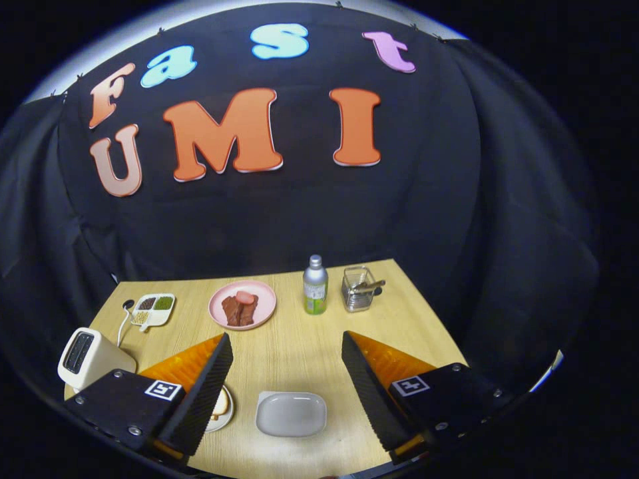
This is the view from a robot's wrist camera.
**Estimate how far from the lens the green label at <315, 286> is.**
517 millimetres

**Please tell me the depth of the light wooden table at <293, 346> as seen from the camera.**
477 millimetres

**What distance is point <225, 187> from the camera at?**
649 millimetres

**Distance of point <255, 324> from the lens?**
514 millimetres

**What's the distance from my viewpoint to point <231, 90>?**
473 millimetres

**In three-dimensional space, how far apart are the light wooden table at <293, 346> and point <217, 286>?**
396 millimetres

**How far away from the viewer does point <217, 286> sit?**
702 millimetres

